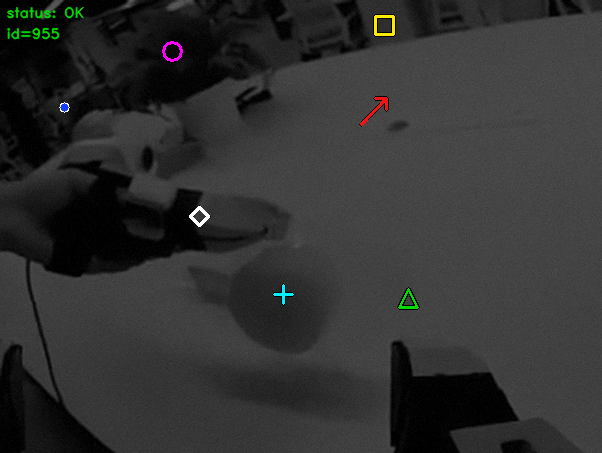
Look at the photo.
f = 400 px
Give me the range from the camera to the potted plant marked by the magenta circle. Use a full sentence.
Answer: Along the camera's viewing axis, the potted plant marked by the magenta circle is 0.728m out.
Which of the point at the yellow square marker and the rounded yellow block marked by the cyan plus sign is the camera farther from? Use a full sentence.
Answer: Of the point at the yellow square marker and the rounded yellow block marked by the cyan plus sign, the more distant from the viewpoint is the point at the yellow square marker.
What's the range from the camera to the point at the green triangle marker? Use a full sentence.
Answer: The distance from the camera to the point at the green triangle marker is 0.352m.
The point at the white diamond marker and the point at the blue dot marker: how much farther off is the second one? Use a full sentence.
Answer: The range offset of the point at the blue dot marker beyond the point at the white diamond marker is 4.130m.
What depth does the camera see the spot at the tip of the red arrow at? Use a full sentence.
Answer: Measured from the camera, the spot at the tip of the red arrow is 0.759m away.
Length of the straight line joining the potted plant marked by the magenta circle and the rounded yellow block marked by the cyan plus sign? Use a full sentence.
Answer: The 3D distance between the potted plant marked by the magenta circle and the rounded yellow block marked by the cyan plus sign comes to 0.670m.
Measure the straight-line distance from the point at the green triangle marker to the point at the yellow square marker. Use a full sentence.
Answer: Going straight from the point at the green triangle marker to the point at the yellow square marker covers 3.096m.
